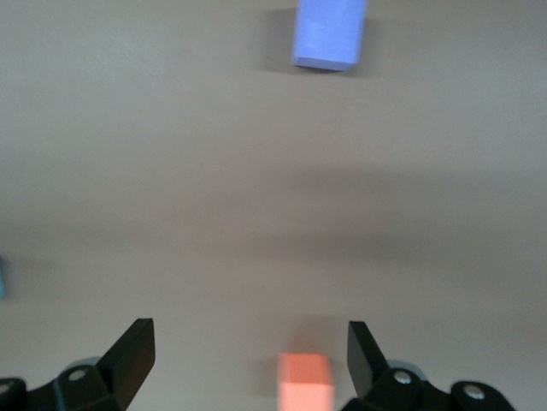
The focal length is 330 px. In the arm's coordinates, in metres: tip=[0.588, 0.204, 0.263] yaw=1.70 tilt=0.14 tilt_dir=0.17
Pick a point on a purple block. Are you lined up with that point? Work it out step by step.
Purple block: at (330, 35)
Going straight down, the gripper lands at: (263, 202)
Gap right in the picture ≈ 0.068 m
Gap up in the picture ≈ 0.179 m
Picture right, in the arm's axes = (cos(yaw), sin(yaw)) = (cos(1.70), sin(1.70)) = (-0.129, 0.992)
Picture up, in the arm's axes = (-sin(yaw), cos(yaw)) = (-0.992, -0.129)
Move = gap right * picture right + gap up * picture up = 0.068 * (-0.129, 0.992) + 0.179 * (-0.992, -0.129) = (-0.186, 0.044) m
New position = tip + move = (0.588, 0.204) + (-0.186, 0.044) = (0.402, 0.248) m
Distance to move = sqrt((-0.186)^2 + 0.044^2) = 0.191 m
Lined up (within 0.02 m)? 0.191 >= 0.02, so no
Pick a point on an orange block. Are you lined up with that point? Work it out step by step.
Orange block: at (306, 382)
Going straight down, the gripper lands at: (263, 202)
Gap right in the picture ≈ 0.052 m
Gap up in the picture ≈ -0.237 m
Picture right, in the arm's axes = (cos(yaw), sin(yaw)) = (cos(1.70), sin(1.70)) = (-0.129, 0.992)
Picture up, in the arm's axes = (-sin(yaw), cos(yaw)) = (-0.992, -0.129)
Move = gap right * picture right + gap up * picture up = 0.052 * (-0.129, 0.992) + (-0.237) * (-0.992, -0.129) = (0.228, 0.082) m
New position = tip + move = (0.588, 0.204) + (0.228, 0.082) = (0.816, 0.286) m
Distance to move = sqrt(0.228^2 + 0.082^2) = 0.242 m
Lined up (within 0.02 m)? 0.242 >= 0.02, so no
